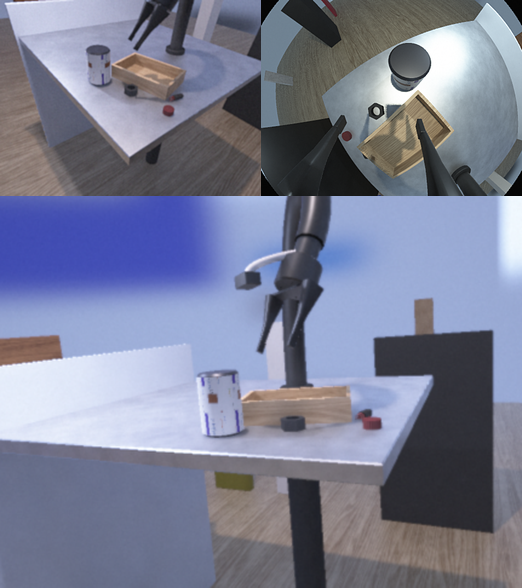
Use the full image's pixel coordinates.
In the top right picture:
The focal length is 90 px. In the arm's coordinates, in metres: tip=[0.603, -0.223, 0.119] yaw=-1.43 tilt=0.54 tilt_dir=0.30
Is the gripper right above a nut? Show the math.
Nut: pixel (372, 113)
Spot straight below the gripper: (392, 111)
Error right in the image ≈ -0.052 m
Error up in the image ≈ -0.005 m
Image right, in the arm's axes = (cos(yaw), sin(yaw)) = (cos(-1.43), sin(-1.43)) = (0.140, -0.990)
Image up, in the arm's axes = (-sin(yaw), cos(yaw)) = (0.990, 0.140)
Move = error right × image right + error up × image up = -0.052 × (0.140, -0.990) + (-0.005) × (0.990, 0.140) = (-0.012, 0.051) m
Goal = tip + move = (0.603, -0.223) + (-0.012, 0.051) = (0.591, -0.172) m
Distance to move = √((-0.012)² + 0.051²) = 0.052 m
Lined up (within 0.02 m)? 0.052 ≥ 0.02, so no
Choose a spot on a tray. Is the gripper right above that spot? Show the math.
Tray: pixel (402, 136)
Spot straight below the gripper: (392, 111)
Error right in the image ≈ 0.031 m
Error up in the image ≈ -0.068 m
Image right, in the arm's axes = (cos(yaw), sin(yaw)) = (cos(-1.43), sin(-1.43)) = (0.140, -0.990)
Image up, in the arm's axes = (-sin(yaw), cos(yaw)) = (0.990, 0.140)
Move = error right × image right + error up × image up = 0.031 × (0.140, -0.990) + (-0.068) × (0.990, 0.140) = (-0.063, -0.040) m
Goal = tip + move = (0.603, -0.223) + (-0.063, -0.040) = (0.540, -0.263) m
Distance to move = √((-0.063)² + (-0.040)²) = 0.075 m
Lined up (within 0.02 m)? 0.075 ≥ 0.02, so no
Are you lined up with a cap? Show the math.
Cap: pixel (346, 136)
Spot straight below the gripper: (392, 111)
Error right in the image ≈ -0.136 m
Error up in the image ≈ -0.083 m
Image right, in the arm's axes = (cos(yaw), sin(yaw)) = (cos(-1.43), sin(-1.43)) = (0.140, -0.990)
Image up, in the arm's axes = (-sin(yaw), cos(yaw)) = (0.990, 0.140)
Move = error right × image right + error up × image up = -0.136 × (0.140, -0.990) + (-0.083) × (0.990, 0.140) = (-0.101, 0.123) m
Goal = tip + move = (0.603, -0.223) + (-0.101, 0.123) = (0.502, -0.100) m
Distance to move = √((-0.101)² + 0.123²) = 0.159 m
Lined up (within 0.02 m)? 0.159 ≥ 0.02, so no
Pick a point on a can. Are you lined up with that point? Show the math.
Can: pixel (409, 65)
Spot straight below the gripper: (392, 111)
Error right in the image ≈ 0.038 m
Error up in the image ≈ 0.084 m
Image right, in the arm's axes = (cos(yaw), sin(yaw)) = (cos(-1.43), sin(-1.43)) = (0.140, -0.990)
Image up, in the arm's axes = (-sin(yaw), cos(yaw)) = (0.990, 0.140)
Move = error right × image right + error up × image up = 0.038 × (0.140, -0.990) + 0.084 × (0.990, 0.140) = (0.088, -0.026) m
Goal = tip + move = (0.603, -0.223) + (0.088, -0.026) = (0.691, -0.249) m
Distance to move = √(0.088² + (-0.026)²) = 0.092 m
Lined up (within 0.02 m)? 0.092 ≥ 0.02, so no
